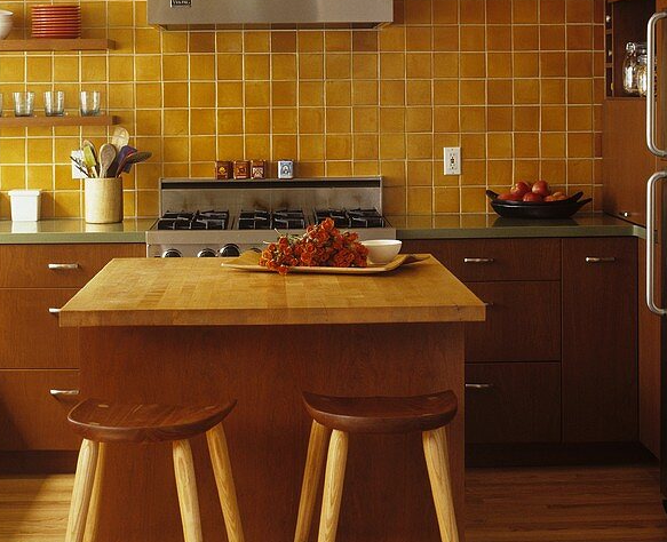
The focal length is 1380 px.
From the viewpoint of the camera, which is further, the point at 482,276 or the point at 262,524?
the point at 482,276

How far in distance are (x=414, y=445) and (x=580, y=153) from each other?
2.66m

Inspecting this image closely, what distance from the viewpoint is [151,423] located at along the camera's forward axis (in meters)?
2.72

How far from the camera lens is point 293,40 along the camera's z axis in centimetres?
545

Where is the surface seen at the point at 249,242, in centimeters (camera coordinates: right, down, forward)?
(-30, -10, 489)

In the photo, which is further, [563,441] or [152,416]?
[563,441]

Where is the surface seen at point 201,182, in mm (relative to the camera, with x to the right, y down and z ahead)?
(-520, -350, 5419)

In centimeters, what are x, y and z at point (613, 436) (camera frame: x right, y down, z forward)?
(102, 61, 510)

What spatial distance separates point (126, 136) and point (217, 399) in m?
2.47

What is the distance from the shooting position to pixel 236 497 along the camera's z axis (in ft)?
10.0

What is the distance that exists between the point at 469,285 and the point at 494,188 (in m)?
0.75

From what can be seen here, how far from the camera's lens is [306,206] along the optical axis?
546cm

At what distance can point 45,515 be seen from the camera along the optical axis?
14.5ft

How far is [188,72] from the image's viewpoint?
5449 mm

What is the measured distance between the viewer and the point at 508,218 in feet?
17.4

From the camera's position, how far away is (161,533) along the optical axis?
3.18 m

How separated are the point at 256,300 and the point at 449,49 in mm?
2739

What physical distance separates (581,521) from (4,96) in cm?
276

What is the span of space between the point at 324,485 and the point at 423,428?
11.7 inches

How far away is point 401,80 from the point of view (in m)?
5.50

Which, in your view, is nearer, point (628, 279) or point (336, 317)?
point (336, 317)
